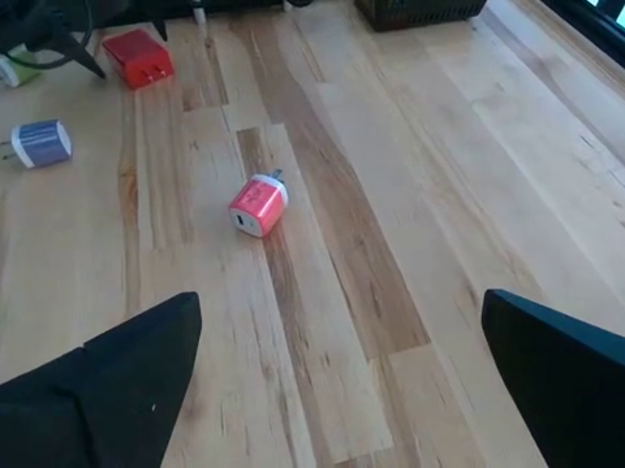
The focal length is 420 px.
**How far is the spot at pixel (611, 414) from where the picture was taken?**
About 6.9 cm.

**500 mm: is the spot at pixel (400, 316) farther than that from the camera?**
No

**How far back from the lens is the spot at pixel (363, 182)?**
Maybe 34.4 cm.

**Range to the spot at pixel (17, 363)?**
Depth: 25.7 cm.

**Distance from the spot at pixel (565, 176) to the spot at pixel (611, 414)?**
My estimate is 33.0 cm.

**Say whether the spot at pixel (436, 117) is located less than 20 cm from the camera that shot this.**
No

